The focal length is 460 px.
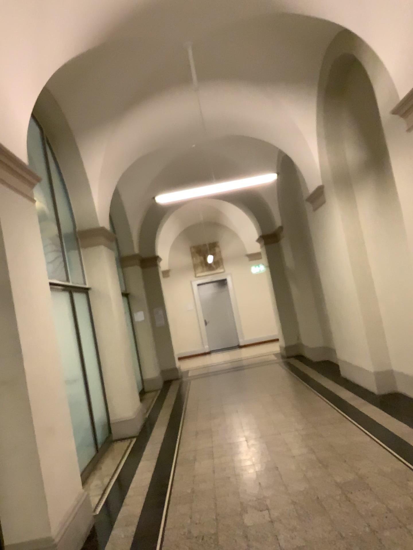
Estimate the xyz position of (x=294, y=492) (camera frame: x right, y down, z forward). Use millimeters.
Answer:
(711, 1779, 3678)

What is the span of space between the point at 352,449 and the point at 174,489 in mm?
1696

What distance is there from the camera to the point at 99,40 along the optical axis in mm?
4957

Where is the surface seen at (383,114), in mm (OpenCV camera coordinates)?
(1709, -1496, 4445)

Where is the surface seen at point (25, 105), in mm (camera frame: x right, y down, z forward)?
(-1476, -1347, 3791)

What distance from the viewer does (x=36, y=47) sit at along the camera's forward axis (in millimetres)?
3824

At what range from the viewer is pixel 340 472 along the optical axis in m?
3.87

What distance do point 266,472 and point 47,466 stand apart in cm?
196

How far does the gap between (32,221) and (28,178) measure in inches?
14.6

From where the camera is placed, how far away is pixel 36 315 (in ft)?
11.3

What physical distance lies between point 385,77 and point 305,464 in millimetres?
3613

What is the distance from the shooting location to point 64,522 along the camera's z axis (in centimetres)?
328

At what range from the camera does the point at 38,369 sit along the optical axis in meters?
3.40

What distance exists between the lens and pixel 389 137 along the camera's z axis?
4.48 metres

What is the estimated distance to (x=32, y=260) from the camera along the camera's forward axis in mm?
3455

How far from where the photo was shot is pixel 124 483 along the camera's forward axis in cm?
453
